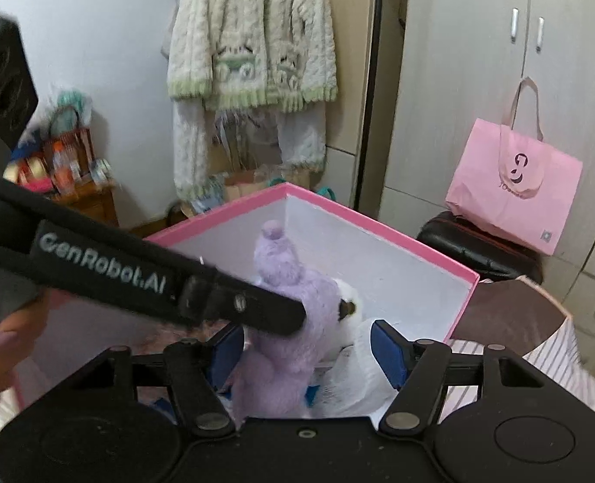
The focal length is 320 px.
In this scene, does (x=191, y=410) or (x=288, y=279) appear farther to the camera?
(x=288, y=279)

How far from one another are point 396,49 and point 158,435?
3.951ft

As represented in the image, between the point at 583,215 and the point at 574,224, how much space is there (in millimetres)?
38

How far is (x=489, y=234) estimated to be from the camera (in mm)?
743

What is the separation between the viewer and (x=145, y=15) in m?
1.034

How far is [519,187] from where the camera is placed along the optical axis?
2.089 feet

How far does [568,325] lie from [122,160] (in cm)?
161.5

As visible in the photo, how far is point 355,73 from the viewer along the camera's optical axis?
1018mm

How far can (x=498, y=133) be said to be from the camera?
668mm

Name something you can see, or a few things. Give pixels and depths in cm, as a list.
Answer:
- pink box (387, 234): 26.3 cm

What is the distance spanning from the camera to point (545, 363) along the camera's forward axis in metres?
0.298

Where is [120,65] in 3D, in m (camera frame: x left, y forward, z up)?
(0.760, 1.087, 0.762)

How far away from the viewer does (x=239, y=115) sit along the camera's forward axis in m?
1.407

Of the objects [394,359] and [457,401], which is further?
[457,401]

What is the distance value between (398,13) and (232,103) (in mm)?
713

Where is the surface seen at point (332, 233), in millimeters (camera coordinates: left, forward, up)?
(-33, 303, 8)

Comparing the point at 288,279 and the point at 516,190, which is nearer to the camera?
the point at 288,279

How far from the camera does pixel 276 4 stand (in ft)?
2.605
